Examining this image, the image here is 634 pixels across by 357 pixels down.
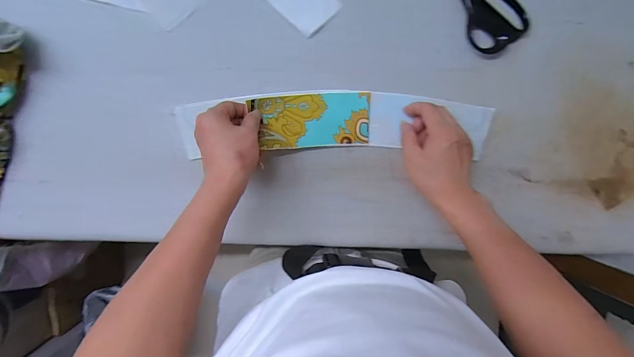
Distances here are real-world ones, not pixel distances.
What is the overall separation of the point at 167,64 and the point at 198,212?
0.814ft

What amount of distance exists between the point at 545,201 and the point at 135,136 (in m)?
0.591

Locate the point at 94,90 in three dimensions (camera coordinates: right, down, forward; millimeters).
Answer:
(-306, -121, 439)

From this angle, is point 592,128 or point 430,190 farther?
point 592,128

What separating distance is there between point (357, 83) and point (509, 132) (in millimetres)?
227

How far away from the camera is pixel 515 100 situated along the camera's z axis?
445mm

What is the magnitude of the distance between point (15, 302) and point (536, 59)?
1260mm

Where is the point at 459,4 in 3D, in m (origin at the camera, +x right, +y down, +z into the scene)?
(0.192, -0.234, 0.428)

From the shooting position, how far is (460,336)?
0.230m

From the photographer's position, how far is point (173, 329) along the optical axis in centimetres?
27.4

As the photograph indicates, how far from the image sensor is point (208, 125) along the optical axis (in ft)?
1.150

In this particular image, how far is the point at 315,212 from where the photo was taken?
45.5 cm

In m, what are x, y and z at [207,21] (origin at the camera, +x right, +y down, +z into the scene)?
(-0.150, -0.215, 0.437)

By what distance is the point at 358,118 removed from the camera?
1.439 ft

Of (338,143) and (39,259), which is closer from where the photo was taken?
(338,143)

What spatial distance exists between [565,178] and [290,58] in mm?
425

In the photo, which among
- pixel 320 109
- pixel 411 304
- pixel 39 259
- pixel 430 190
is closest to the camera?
pixel 411 304

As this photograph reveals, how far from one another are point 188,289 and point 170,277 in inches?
0.84

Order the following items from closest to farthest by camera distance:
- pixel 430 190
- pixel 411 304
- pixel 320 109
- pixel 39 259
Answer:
pixel 411 304 → pixel 430 190 → pixel 320 109 → pixel 39 259

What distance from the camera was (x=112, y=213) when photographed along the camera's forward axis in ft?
1.529

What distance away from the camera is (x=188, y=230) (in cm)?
29.9

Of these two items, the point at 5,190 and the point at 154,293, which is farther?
the point at 5,190

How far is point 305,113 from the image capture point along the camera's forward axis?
433 mm
